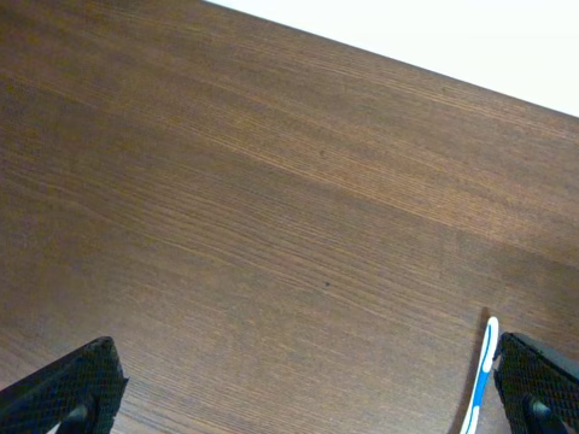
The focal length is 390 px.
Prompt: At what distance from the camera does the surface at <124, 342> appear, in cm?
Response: 37

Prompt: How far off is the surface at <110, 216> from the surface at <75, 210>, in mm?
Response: 36

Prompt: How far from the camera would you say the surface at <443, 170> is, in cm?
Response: 38

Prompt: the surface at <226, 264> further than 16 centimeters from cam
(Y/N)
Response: Y

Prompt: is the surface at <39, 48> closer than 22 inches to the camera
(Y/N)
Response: Y

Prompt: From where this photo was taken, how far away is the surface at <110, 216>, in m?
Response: 0.39

